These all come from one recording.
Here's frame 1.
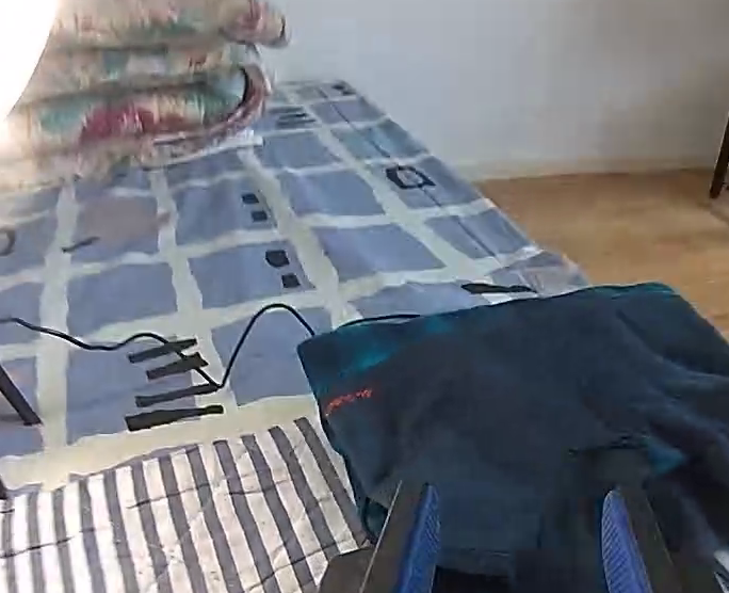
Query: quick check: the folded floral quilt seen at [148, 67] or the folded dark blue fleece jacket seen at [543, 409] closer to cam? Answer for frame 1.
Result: That's the folded dark blue fleece jacket.
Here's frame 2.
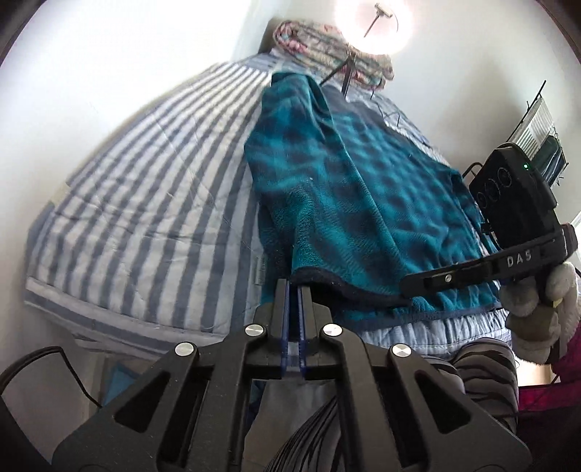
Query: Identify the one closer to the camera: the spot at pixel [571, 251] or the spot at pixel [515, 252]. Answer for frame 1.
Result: The spot at pixel [515, 252] is closest.
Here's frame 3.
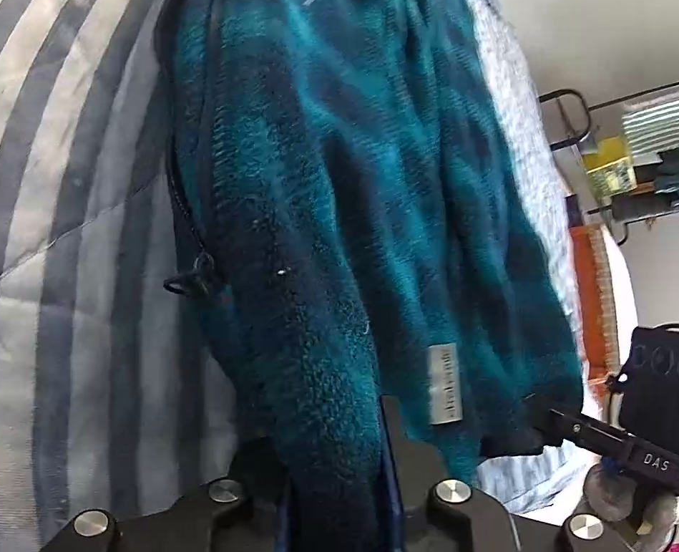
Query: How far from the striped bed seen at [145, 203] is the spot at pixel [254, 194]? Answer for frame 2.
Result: Looks like 11.3 cm.
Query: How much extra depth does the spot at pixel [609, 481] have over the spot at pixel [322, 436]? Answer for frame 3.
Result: The spot at pixel [609, 481] is farther by 12.4 cm.
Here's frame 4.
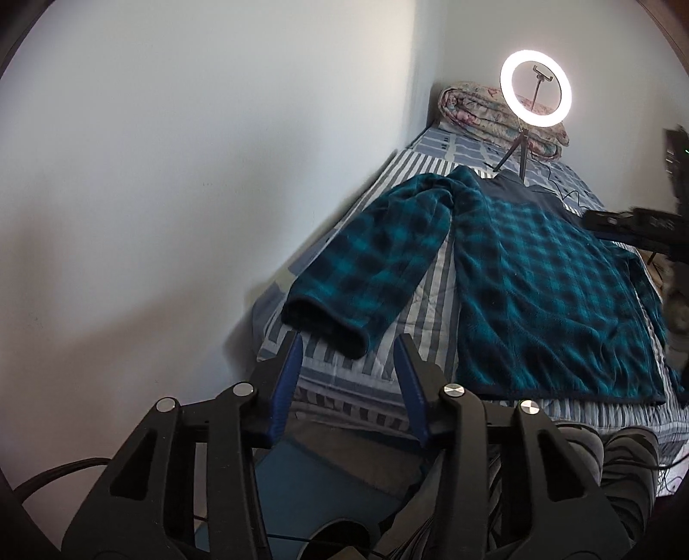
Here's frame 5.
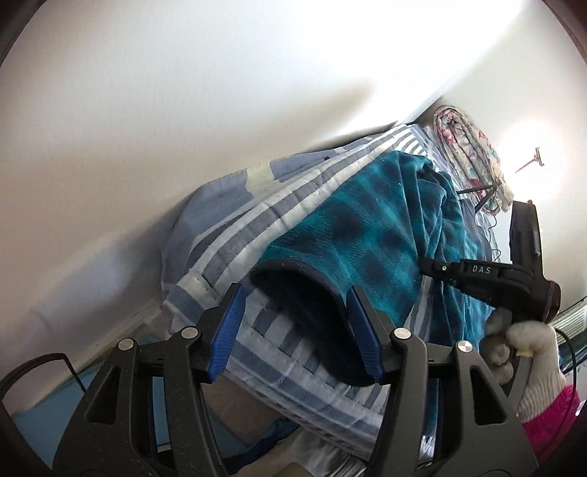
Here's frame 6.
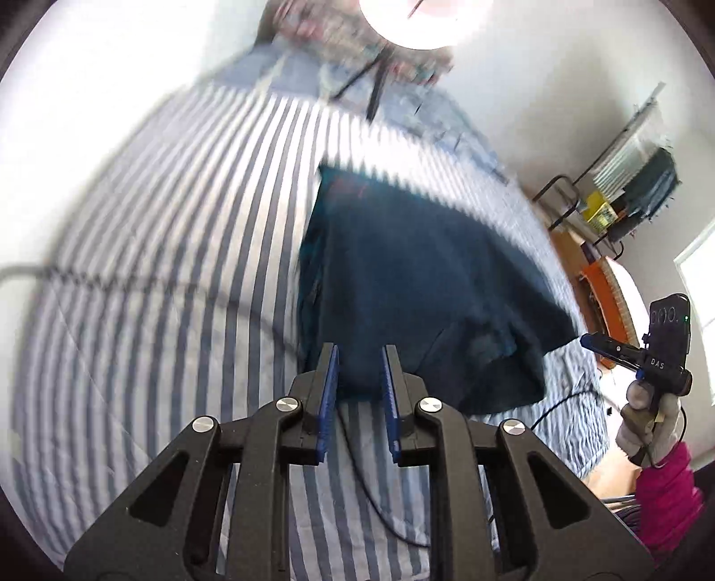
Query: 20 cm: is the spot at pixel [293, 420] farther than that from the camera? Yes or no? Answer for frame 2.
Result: yes
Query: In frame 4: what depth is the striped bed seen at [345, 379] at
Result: 25.0 cm.
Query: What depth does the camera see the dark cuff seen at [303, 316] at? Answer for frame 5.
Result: Looks like 13.0 cm.
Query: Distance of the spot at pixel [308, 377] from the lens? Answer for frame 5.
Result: It's 11.6 cm away.
